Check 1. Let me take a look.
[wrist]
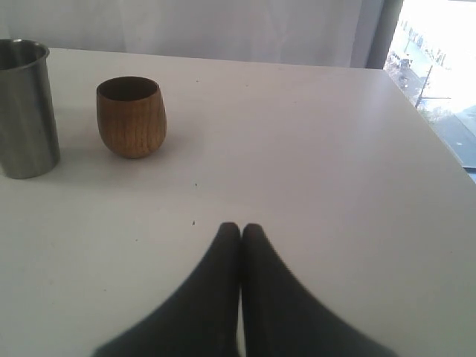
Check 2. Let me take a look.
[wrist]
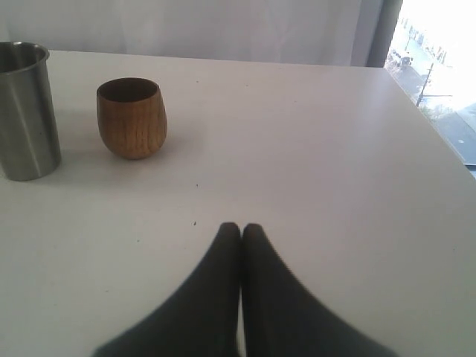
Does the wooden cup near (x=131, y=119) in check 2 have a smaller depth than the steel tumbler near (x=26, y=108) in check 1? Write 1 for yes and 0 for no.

0

